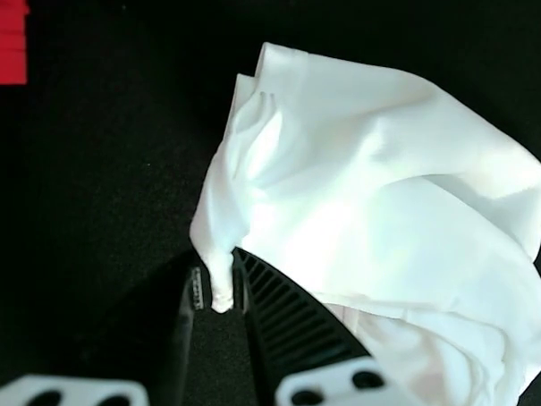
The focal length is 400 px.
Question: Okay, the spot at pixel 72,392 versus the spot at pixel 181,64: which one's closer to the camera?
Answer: spot at pixel 72,392

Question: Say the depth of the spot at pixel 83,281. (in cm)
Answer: 21.1

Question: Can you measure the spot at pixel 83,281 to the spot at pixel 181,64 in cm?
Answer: 12.2

